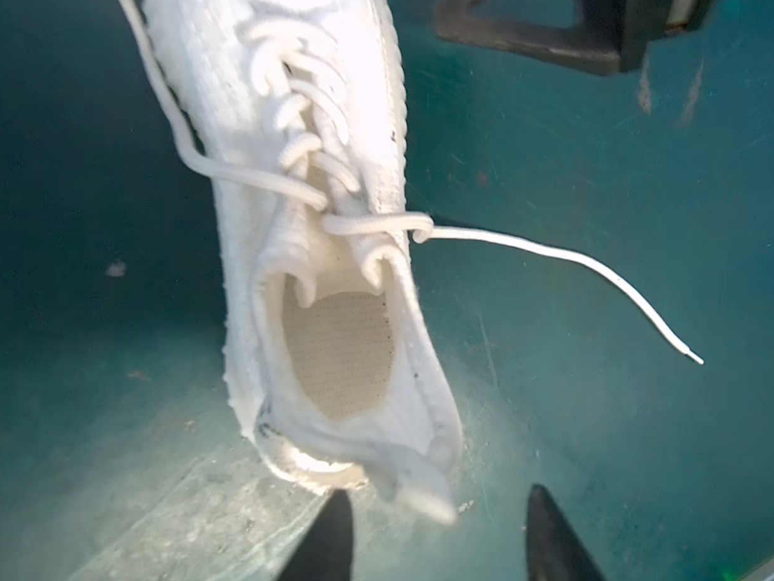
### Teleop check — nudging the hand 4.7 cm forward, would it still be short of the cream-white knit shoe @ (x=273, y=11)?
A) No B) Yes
B

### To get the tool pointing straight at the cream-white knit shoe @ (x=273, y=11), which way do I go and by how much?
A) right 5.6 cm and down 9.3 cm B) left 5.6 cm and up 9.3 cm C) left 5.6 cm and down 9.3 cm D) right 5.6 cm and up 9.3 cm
B

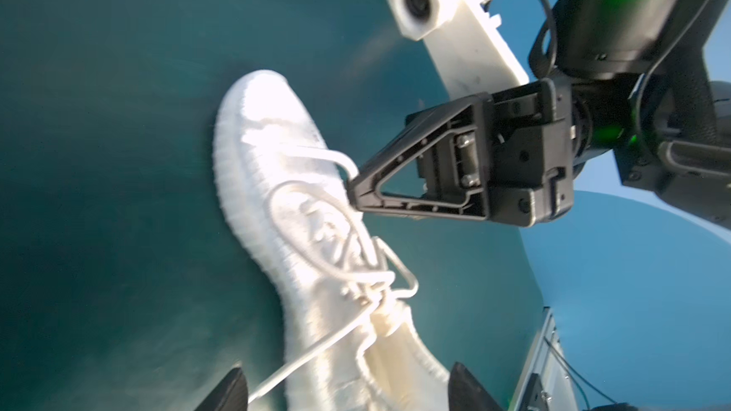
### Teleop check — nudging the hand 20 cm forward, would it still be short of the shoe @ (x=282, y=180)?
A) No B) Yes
A

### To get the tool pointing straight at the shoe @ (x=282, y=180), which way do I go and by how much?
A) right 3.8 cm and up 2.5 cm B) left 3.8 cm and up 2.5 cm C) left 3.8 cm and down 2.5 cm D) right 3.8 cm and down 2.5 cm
B

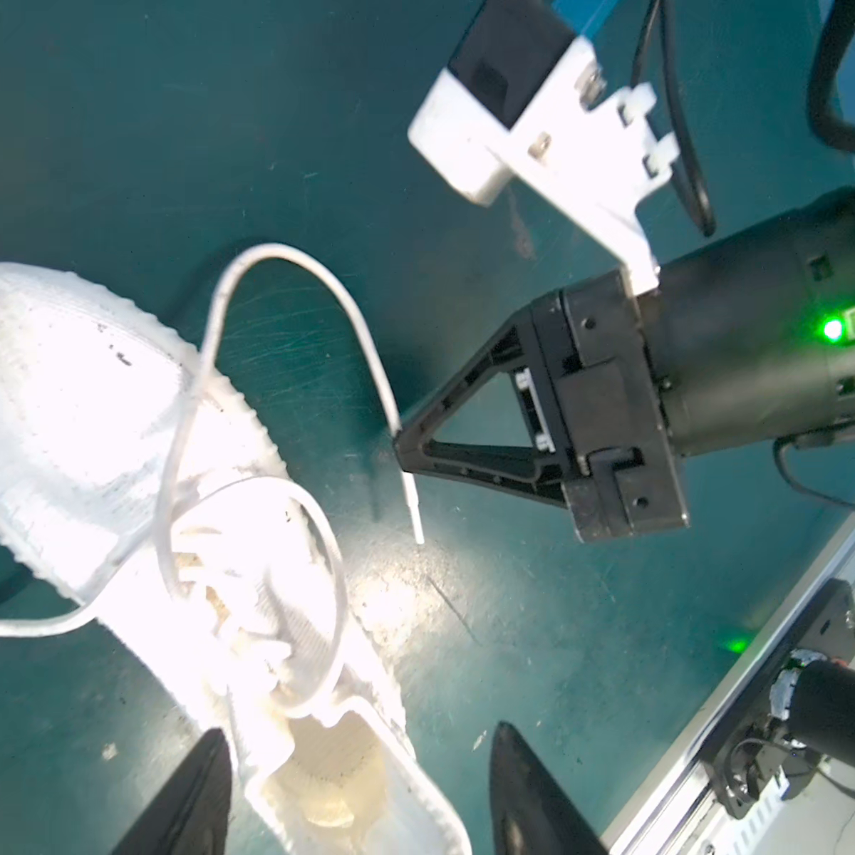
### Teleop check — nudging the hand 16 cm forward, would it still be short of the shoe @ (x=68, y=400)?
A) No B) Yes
A

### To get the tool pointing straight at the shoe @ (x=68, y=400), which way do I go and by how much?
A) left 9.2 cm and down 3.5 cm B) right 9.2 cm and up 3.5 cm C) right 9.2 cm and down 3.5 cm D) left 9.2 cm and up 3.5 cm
D

